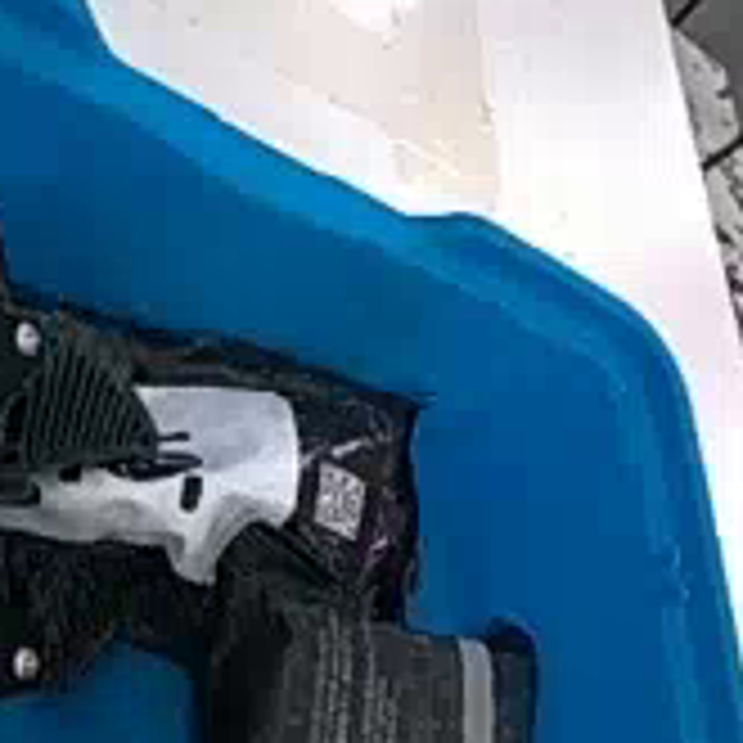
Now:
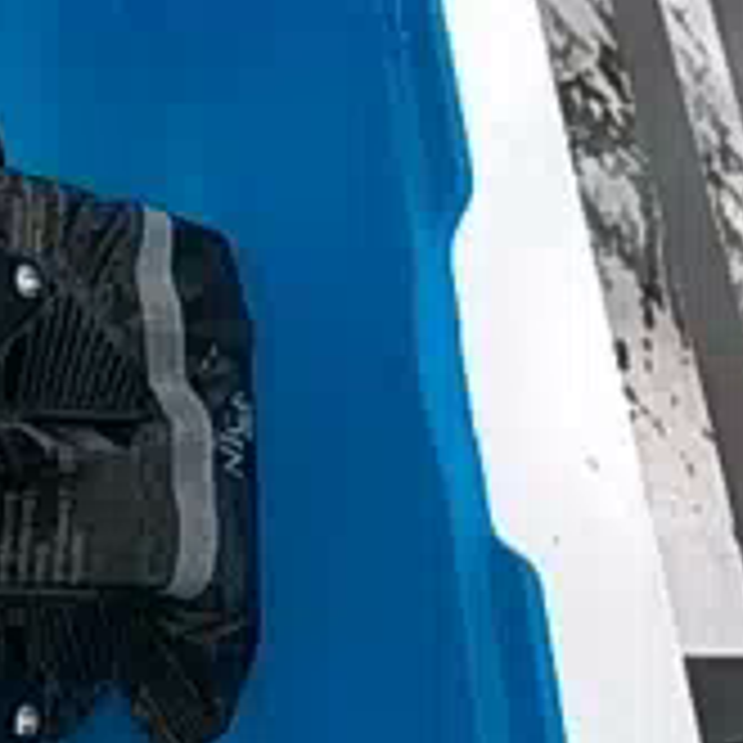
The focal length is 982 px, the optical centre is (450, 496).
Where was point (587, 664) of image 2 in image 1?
out of view
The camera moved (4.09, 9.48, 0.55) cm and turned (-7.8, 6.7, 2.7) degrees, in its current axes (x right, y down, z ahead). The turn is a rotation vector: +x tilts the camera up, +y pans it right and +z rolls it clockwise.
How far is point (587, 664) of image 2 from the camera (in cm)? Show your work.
Match in image 1: out of view, so can't triangulate
Depth by eye: about 30.2 cm
